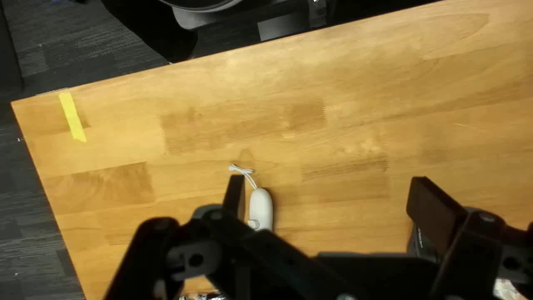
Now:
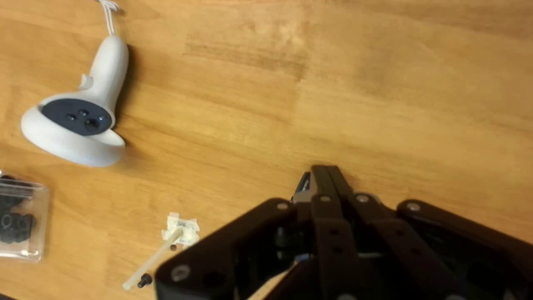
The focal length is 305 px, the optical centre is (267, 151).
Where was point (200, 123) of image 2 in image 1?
[329, 217]
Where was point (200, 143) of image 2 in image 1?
[333, 228]
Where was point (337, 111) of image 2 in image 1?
hidden
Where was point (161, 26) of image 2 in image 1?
[281, 169]
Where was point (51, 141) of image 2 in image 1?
hidden
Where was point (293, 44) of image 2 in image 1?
[373, 151]
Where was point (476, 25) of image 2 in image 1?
[488, 101]
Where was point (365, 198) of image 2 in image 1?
on the gripper
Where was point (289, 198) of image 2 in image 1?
[406, 240]
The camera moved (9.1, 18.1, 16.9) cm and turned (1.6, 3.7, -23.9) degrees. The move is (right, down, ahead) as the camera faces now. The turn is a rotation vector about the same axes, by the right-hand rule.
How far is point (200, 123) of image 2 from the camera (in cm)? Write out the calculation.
In image 1: (329, 217)
Lens distortion: small
Corrected for the turn = (329, 217) rotated by (-1.6, -3.7, 23.9) degrees = (276, 241)
Disparity in y = 241 − 123 = 118 px
Pixels from centre = 241 − 151 = 90 px
Depth = (focal length × move down − pixels from centre × move ahead) / disparity = (305 × 18.1 − 90 × 16.9) / 118 = (5520.5 − 1521) / 118 = 3999.5 / 118 = 33.9 cm
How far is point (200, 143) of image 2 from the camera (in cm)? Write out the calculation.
In image 1: (333, 228)
Lens distortion: small
Corrected for the turn = (333, 228) rotated by (-1.6, -3.7, 23.9) degrees = (275, 252)
Disparity in y = 252 − 143 = 109 px
Pixels from centre = 252 − 151 = 101 px
Depth = (focal length × move down − pixels from centre × move ahead) / disparity = (305 × 18.1 − 101 × 16.9) / 109 = (5520.5 − 1706.9) / 109 = 3813.6 / 109 = 35.0 cm
